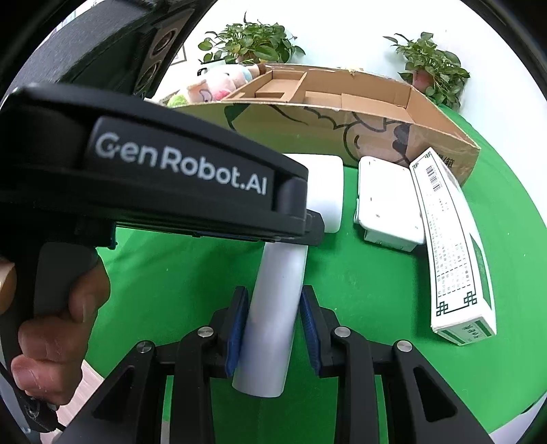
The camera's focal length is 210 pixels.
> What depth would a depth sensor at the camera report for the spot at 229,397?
Around 10.6 cm.
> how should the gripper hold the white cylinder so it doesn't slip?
close the two fingers evenly on its opposite sides with a gentle but firm squeeze.
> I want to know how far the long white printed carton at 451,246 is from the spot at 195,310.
approx 18.8 cm
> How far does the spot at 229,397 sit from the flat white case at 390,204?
Looks like 19.5 cm.
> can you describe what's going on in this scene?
a black gripper is reaching over a round green surface, with its two fingers on either side of a white cylinder. a few white items and a printed carton sit nearby, with an open cardboard box behind them. there are also some leafy plants and soft toys in the background.
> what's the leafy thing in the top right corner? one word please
plant
